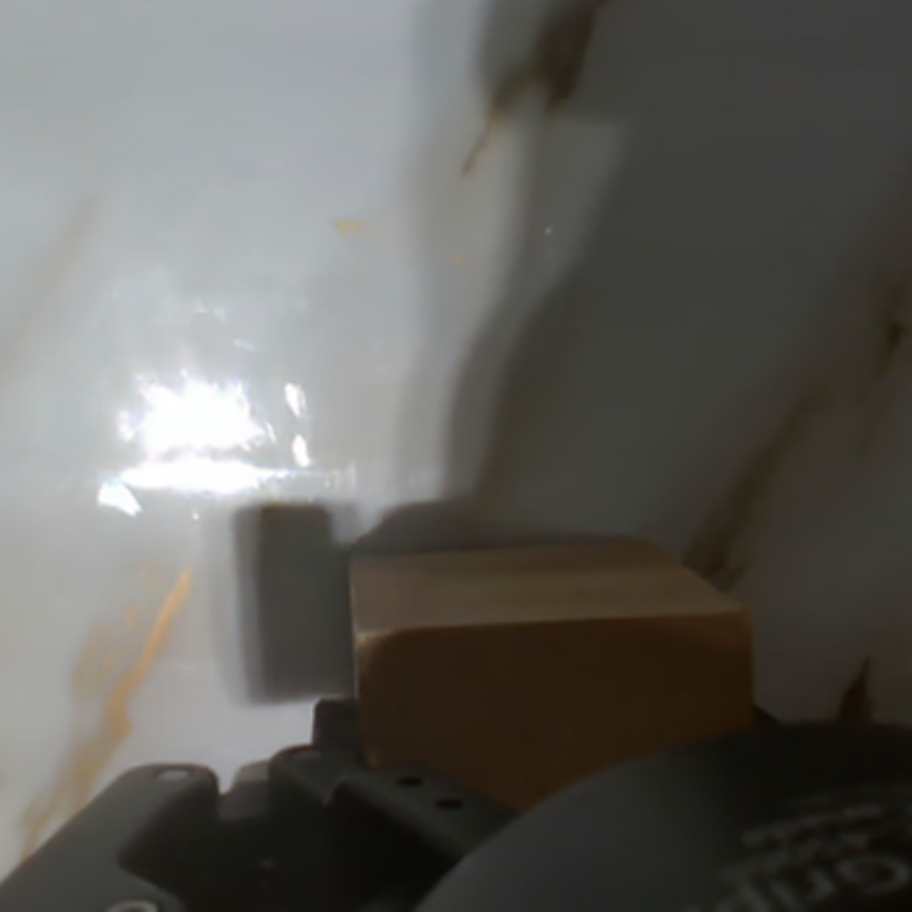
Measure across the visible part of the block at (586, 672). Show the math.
Physical span ~ 5.7 cm
Edges: (358, 688), (751, 661)
Span in the image = sqrt((751 - 358)**2 + (688 - 661)**2) = 394 px
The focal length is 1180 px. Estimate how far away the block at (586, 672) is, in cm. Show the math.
Distance = focal length * physical span / span in the image = 1180 * 5.7 / 394 = 17.1 cm
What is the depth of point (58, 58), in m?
0.218
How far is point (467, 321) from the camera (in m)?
0.224
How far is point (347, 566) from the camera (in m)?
0.231
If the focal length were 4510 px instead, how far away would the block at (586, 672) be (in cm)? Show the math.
Distance = focal length * physical span / span in the image = 4510 * 5.7 / 394 = 65.2 cm
